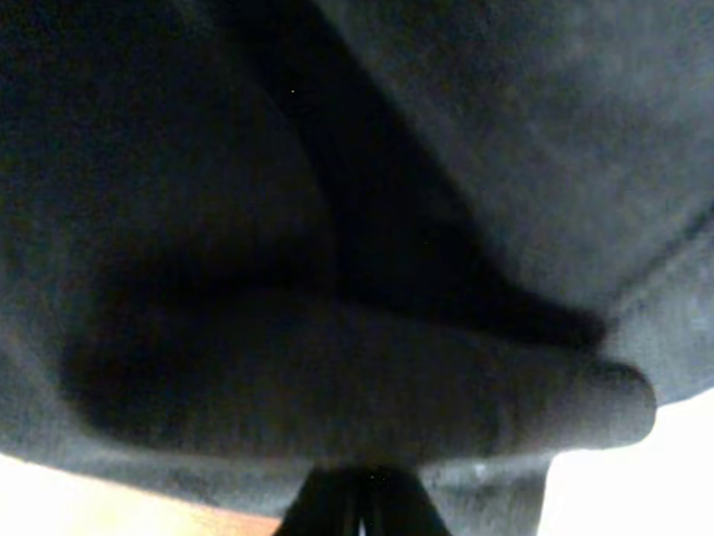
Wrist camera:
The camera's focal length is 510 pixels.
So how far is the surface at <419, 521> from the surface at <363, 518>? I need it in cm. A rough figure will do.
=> ~2 cm
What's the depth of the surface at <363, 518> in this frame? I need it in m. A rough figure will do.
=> Looks like 0.08 m.
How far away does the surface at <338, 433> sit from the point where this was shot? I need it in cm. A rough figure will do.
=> About 9 cm from the camera.
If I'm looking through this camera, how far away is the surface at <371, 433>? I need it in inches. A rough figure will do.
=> The camera is 4 in from the surface at <371, 433>.
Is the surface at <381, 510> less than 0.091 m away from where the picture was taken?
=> Yes
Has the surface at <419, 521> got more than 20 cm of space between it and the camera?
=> No
